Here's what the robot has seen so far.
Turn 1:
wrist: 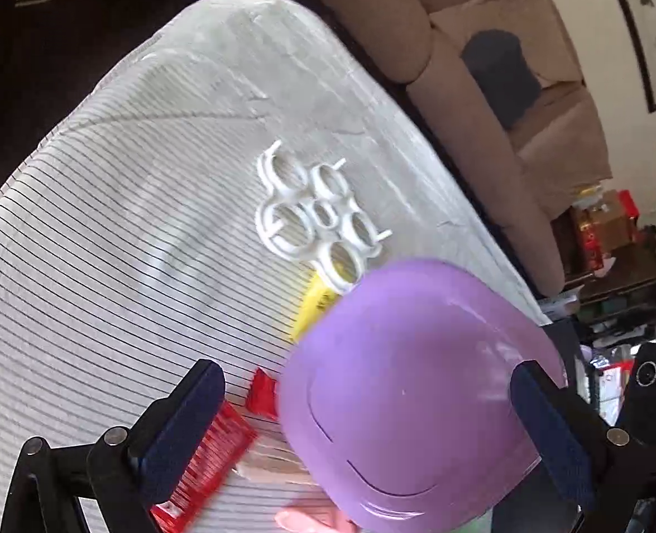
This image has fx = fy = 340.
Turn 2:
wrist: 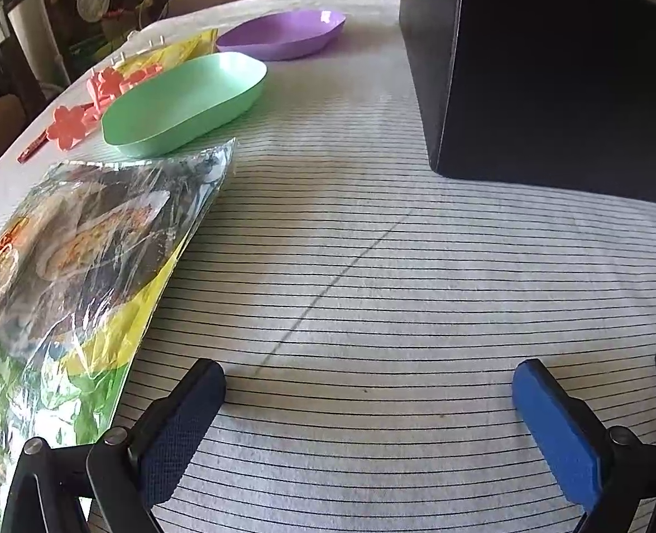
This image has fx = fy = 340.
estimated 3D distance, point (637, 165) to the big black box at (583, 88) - 0.071 m
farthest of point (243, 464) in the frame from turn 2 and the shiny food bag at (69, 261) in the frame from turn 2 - The shiny food bag at (69, 261) in the frame from turn 2
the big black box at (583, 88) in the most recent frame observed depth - 0.110 m
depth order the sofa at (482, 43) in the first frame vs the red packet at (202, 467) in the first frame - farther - The sofa
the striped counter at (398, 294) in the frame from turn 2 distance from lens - 0.131 m
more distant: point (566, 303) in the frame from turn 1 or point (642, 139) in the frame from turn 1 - Point (566, 303) in the frame from turn 1
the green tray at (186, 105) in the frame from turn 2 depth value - 0.254 m
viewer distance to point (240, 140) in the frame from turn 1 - 0.209 m
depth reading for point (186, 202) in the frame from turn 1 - 0.172 m
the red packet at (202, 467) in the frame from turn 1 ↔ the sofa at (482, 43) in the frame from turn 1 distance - 1.315 m
